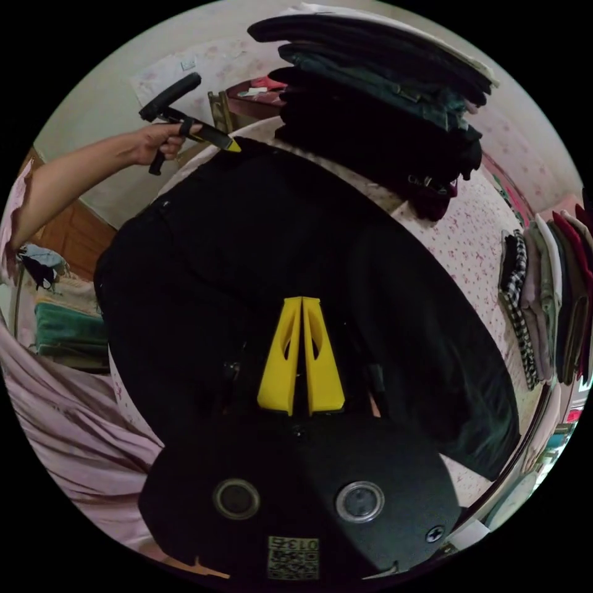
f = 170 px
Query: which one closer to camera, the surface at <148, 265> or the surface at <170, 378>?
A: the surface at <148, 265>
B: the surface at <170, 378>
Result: B: the surface at <170, 378>
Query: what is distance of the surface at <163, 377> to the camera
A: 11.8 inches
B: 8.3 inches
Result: B: 8.3 inches
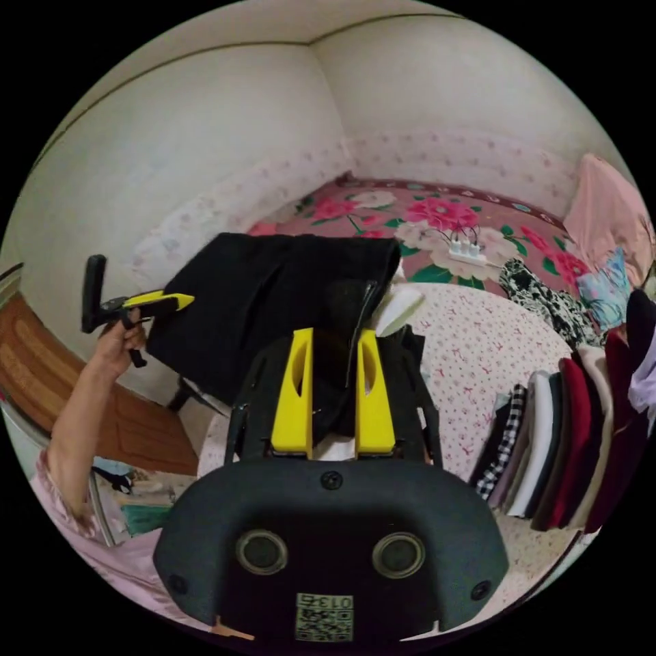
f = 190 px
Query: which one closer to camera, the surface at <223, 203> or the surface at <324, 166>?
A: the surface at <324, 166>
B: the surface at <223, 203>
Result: B: the surface at <223, 203>
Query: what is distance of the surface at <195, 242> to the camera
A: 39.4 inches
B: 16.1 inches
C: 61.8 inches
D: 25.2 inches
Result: C: 61.8 inches
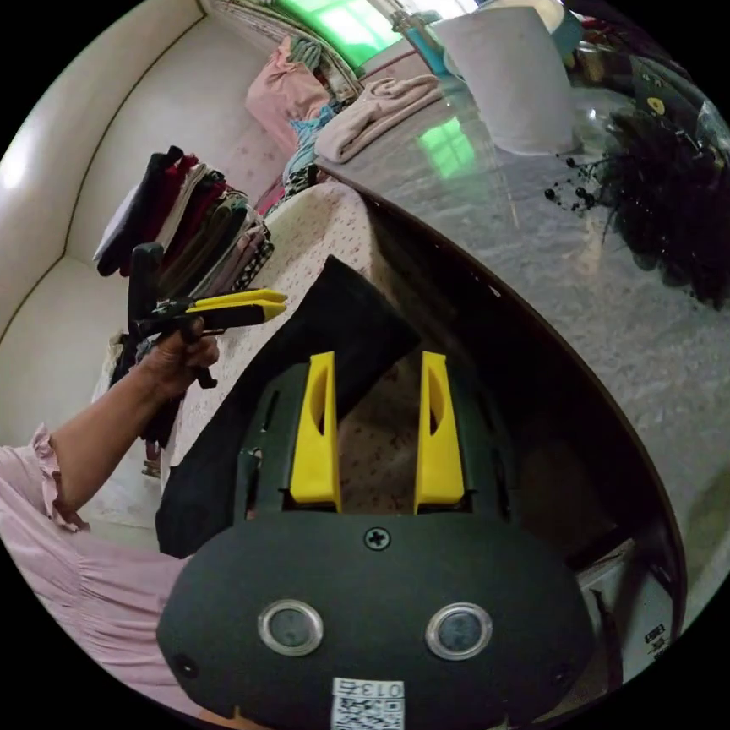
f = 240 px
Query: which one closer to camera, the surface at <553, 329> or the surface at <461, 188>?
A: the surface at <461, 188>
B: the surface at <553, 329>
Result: B: the surface at <553, 329>
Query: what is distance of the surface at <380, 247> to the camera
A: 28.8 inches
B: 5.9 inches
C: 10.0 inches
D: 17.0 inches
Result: D: 17.0 inches
